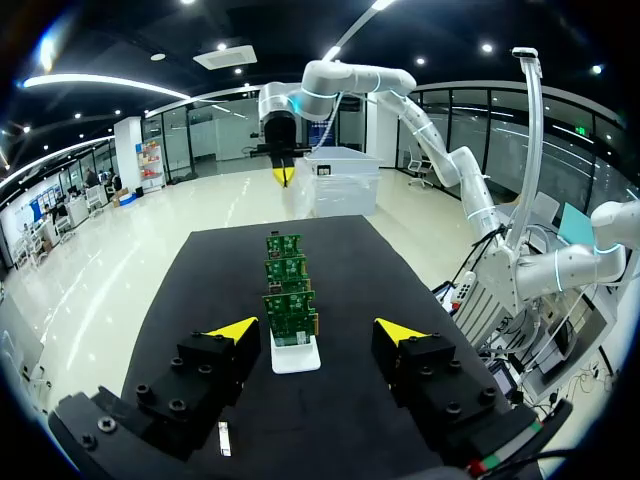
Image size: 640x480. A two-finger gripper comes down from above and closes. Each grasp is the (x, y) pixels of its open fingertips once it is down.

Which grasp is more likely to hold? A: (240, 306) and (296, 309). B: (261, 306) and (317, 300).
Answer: B

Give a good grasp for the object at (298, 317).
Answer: [[260, 313], [319, 300]]

